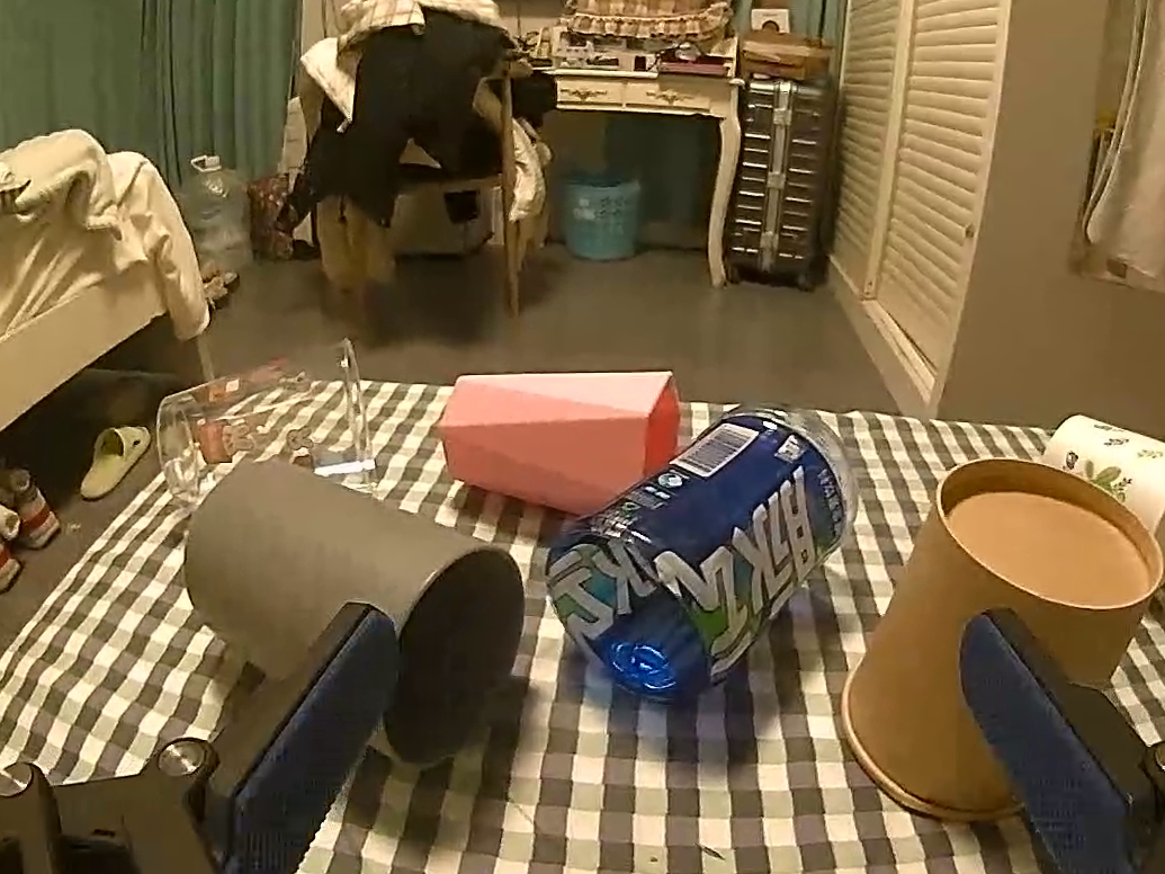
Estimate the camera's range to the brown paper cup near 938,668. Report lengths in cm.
Maybe 17.5 cm.
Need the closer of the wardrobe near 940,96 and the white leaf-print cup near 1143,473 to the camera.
The white leaf-print cup is nearer.
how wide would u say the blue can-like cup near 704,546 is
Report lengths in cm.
Around 6.1 cm, I'd say.
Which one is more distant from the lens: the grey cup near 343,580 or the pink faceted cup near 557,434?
The pink faceted cup lies farther out.
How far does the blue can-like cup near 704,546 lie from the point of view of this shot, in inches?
The depth is 7.8 in.
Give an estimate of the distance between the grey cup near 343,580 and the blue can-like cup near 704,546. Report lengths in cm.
Roughly 10.2 cm.
